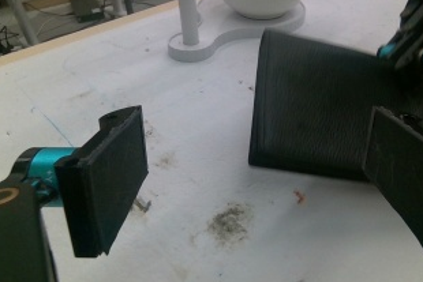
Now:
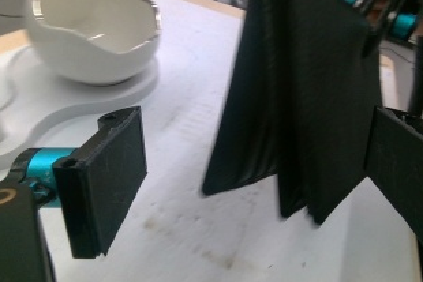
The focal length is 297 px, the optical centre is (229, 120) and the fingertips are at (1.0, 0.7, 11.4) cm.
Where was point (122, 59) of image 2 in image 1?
out of view
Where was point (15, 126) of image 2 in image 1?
[203, 37]
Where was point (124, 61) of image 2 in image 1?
out of view
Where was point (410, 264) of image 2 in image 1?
out of view
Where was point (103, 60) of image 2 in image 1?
out of view
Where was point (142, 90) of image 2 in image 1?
[292, 23]
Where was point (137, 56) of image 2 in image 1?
out of view
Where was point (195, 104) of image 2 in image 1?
[337, 37]
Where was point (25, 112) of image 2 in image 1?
[208, 30]
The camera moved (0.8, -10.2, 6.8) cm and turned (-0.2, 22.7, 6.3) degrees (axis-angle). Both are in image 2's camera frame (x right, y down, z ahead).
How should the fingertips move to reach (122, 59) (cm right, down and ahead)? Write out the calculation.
In image 1: out of view, so can't triangulate
Estimated depth ≈ 29.8 cm
Right of the camera = (x - centre x) * depth / focal length = (122 - 229) * 29.8 / 297 = -10.7 cm
Down from the camera = (y - centre y) * depth / focal length = (59 - 120) * 29.8 / 297 = -6.1 cm
From the fingertips = (right, down, depth) - fingertips = (-10.7, -6.1, 29.8) - (1.0, 0.7, 11.4) = (-11.7, -6.8, 18.4) cm
Is that point where the fingertips would close? no
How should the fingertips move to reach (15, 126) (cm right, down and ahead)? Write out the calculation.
In image 1: (203, 37)
Lens distortion: small
With the camera's turn undone = (203, 37) rotated by (0.2, -22.7, -6.3) degrees = (62, 36)
Shift in y = 36 - 126 = -90 px
Pixels from centre = 36 - 120 = -84 px
Depth = (focal length * move down - pixels from centre * move ahead) / shift = (297 * (-10.2) - (-84) * 6.8) / (-90) = (-3029.4 - (-571.2)) / (-90) = -2458.2 / (-90) = 27.3 cm
Right of the camera ≈ -19.9 cm
Down from the camera ≈ 0.6 cm
From the fingertips = (right, down, depth) - fingertips = (-19.9, 0.6, 27.3) - (1.0, 0.7, 11.4) = (-20.9, -0.1, 15.9) cm
Is that point where the fingertips would close? no
